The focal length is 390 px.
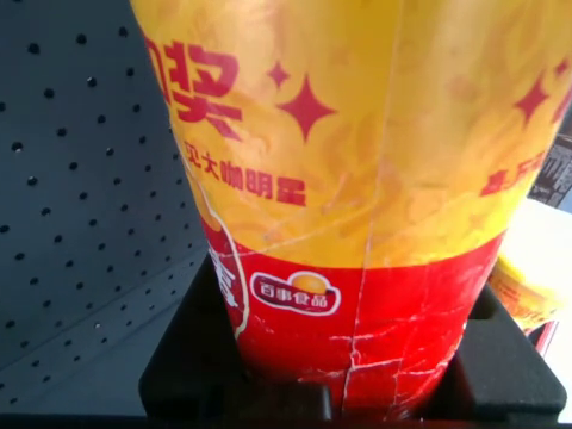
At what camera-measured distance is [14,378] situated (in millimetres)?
280

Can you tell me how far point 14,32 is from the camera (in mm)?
189

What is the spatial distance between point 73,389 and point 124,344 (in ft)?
0.164

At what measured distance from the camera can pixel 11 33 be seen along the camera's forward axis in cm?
18.8

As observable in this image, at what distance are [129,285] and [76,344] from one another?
0.059m

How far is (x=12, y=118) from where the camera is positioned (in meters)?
0.206

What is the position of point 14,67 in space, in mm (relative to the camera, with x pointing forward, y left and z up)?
(196, 134, 73)

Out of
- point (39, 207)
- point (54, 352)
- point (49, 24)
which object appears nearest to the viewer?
point (49, 24)

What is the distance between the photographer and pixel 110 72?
23.3 cm

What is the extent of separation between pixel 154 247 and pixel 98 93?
0.139 meters

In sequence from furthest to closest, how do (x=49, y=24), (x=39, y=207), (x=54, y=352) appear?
(x=54, y=352) → (x=39, y=207) → (x=49, y=24)

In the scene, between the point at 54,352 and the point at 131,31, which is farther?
the point at 54,352

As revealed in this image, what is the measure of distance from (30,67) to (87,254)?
133 mm

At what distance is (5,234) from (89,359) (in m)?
0.145

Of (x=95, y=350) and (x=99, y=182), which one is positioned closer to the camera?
(x=99, y=182)

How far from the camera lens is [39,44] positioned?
199 millimetres

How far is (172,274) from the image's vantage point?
364 millimetres

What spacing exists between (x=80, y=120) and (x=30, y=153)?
33 mm

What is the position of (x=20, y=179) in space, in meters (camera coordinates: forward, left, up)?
(0.224, 0.151, 0.020)

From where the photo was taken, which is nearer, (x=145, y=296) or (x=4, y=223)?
(x=4, y=223)

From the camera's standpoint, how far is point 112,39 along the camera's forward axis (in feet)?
0.736

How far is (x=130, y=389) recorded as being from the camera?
0.326 m

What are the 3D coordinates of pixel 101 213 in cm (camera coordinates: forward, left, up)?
(27.6, 12.9, 0.0)
